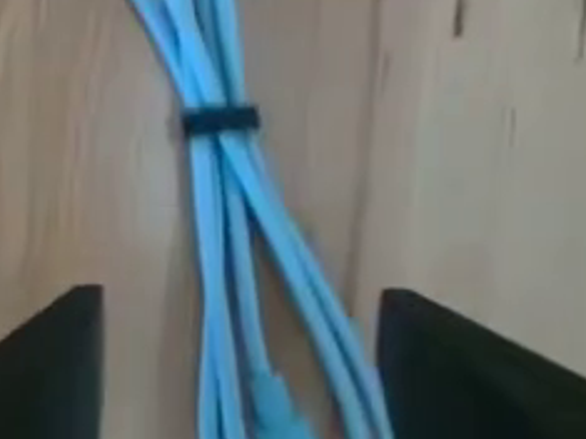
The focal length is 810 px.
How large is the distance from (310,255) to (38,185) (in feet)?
0.157

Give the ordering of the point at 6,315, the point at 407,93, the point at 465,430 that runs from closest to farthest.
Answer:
the point at 465,430 → the point at 6,315 → the point at 407,93

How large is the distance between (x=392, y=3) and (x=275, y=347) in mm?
66

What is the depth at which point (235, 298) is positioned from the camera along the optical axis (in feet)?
0.460

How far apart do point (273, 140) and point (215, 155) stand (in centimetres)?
1.2

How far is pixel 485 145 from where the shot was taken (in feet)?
0.522

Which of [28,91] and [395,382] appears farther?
[28,91]

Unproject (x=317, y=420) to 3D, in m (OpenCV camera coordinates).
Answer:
(0.004, 0.035, 0.148)

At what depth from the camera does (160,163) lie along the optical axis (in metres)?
0.137

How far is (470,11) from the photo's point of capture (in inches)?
6.21

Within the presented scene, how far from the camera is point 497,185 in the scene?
6.31 inches

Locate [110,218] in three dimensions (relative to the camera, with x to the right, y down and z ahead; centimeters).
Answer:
(-3.1, 0.0, 13.5)

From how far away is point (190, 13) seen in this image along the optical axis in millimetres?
132

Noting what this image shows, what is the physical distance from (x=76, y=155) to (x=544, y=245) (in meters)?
0.090

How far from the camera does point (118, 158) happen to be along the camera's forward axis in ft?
0.443

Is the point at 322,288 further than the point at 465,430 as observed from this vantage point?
Yes

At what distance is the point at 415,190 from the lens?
0.154 metres
